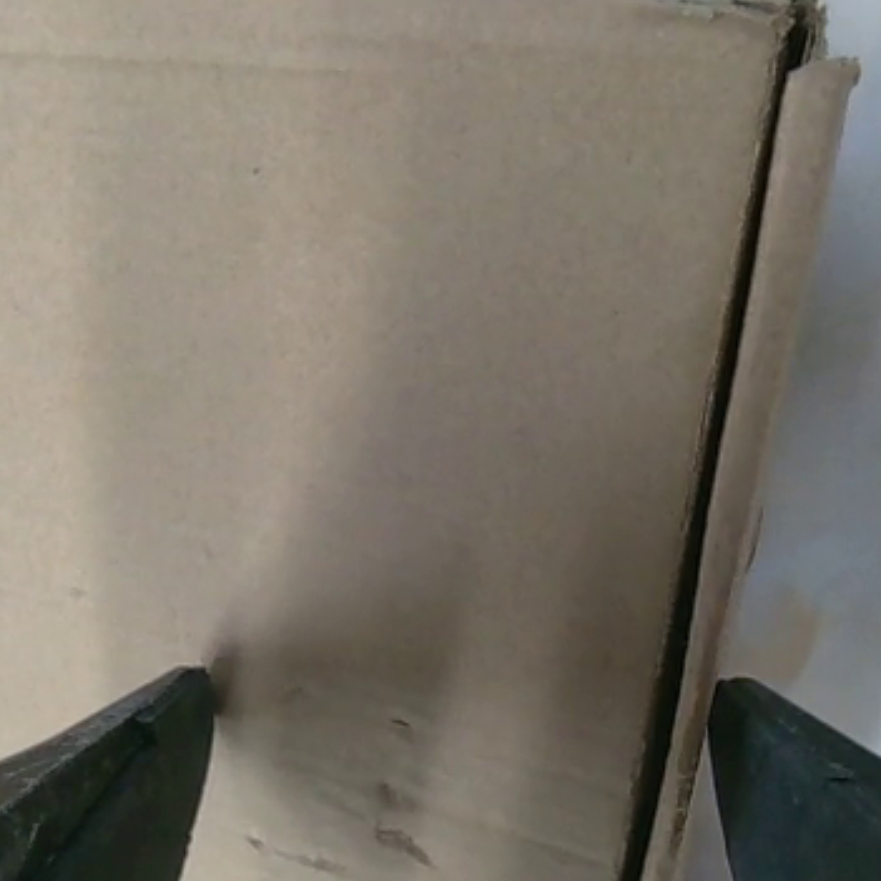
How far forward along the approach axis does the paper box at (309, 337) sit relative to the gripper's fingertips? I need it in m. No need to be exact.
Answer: 0.03 m
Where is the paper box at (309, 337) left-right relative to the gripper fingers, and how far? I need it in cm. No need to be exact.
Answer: left by 2 cm
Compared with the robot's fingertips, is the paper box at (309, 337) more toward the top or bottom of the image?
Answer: top
